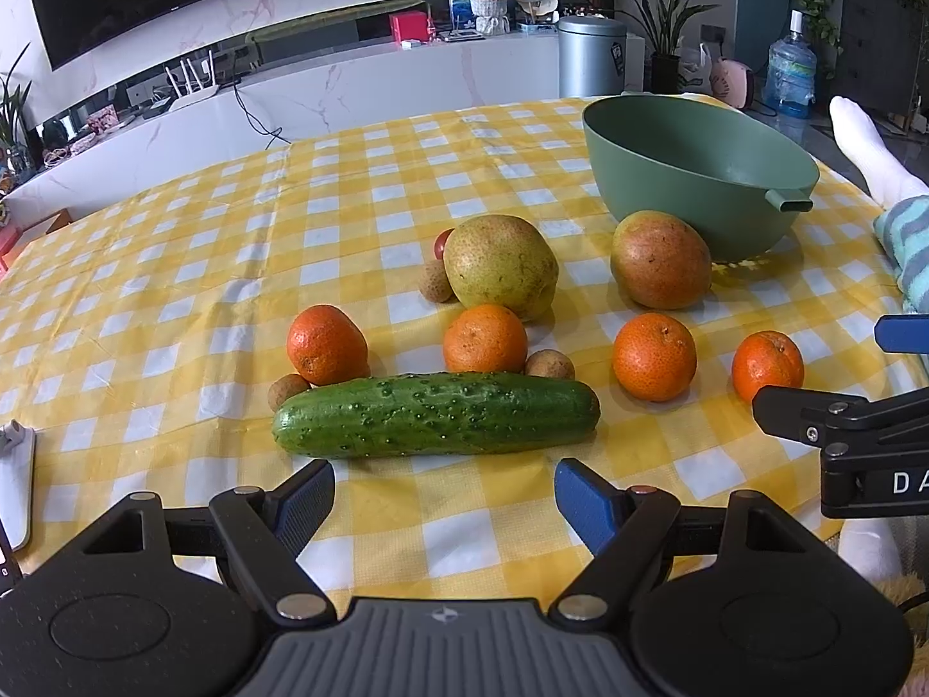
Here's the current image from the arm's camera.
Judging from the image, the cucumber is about 0.158 meters long.
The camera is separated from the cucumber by 0.211 meters.
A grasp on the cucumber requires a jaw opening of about 0.038 meters.
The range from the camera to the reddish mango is 0.253 meters.
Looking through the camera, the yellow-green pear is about 0.250 meters away.
